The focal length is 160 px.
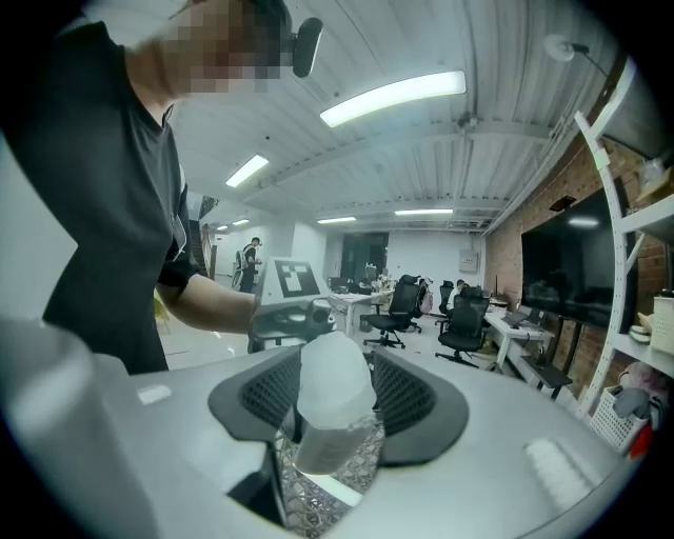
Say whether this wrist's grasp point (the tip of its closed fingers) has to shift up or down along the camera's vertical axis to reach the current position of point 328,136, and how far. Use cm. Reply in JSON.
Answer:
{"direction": "up", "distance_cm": 182.4}

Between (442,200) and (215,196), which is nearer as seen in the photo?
(442,200)

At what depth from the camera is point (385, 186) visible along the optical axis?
9.354ft

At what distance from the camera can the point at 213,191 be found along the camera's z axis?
3206mm

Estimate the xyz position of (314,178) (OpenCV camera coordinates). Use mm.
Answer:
(-443, -1789, 2797)

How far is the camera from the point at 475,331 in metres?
1.60

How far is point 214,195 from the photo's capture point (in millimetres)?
3258

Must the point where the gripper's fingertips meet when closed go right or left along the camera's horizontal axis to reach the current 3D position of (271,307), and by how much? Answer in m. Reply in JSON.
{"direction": "left", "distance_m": 0.062}

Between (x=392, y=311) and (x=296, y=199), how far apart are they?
3253 millimetres

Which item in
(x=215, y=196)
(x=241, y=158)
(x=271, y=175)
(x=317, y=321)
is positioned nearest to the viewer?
(x=317, y=321)

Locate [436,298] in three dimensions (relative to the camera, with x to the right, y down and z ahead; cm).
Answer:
(274.5, 76.7, 393.6)

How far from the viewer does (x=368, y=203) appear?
148.21 inches

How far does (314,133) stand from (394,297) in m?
2.62

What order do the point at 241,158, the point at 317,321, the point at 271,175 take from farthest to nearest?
the point at 271,175, the point at 241,158, the point at 317,321

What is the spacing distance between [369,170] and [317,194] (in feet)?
4.85

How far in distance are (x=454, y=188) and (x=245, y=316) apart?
141.05 inches

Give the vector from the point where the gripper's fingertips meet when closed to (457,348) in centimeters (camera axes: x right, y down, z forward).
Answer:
(138.9, 84.7, 134.7)

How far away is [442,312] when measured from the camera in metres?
3.49

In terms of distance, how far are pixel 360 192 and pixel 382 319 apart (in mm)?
2621

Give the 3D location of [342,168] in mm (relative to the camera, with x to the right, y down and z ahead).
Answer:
(95, -1742, 2435)

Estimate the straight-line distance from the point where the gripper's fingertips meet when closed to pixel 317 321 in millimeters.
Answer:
72

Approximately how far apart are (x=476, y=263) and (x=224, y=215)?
290.05 inches

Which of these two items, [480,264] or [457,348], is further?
[480,264]

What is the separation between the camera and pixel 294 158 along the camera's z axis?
7.280ft

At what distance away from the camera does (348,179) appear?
2770 mm

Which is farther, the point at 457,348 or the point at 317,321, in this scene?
the point at 457,348

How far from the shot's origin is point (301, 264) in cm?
20.0
